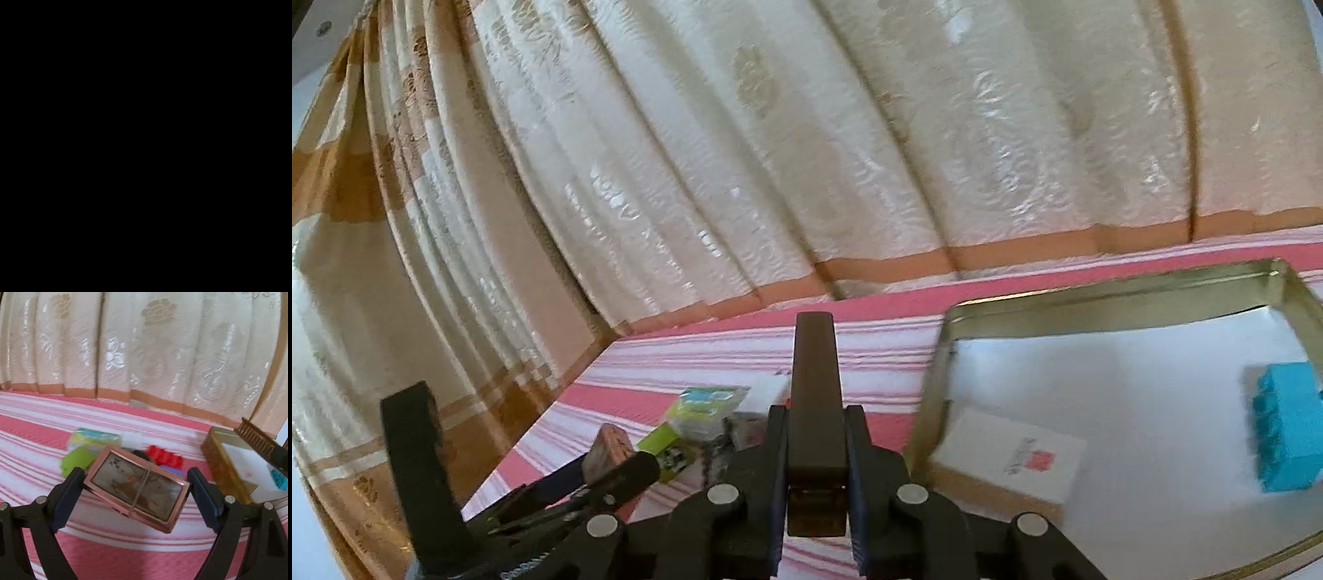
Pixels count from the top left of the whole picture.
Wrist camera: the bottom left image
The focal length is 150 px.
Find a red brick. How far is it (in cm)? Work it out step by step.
Pixel: (165, 457)
Edge pixels: (144, 451), (182, 465)
Apparent size = √((182 − 144)² + (465 − 451)²) = 40 px
True size ≈ 6.5 cm
Distance from the camera = focal length × true size / apparent size = 150 × 6.5 / 40 = 24.4 cm
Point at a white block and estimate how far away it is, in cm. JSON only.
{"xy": [133, 438], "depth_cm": 25.8}
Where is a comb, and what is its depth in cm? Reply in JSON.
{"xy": [255, 438], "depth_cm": 13.9}
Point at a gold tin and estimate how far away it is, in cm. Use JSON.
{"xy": [218, 457], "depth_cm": 23.3}
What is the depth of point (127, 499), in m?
0.092
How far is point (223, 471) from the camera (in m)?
0.212
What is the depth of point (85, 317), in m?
0.257
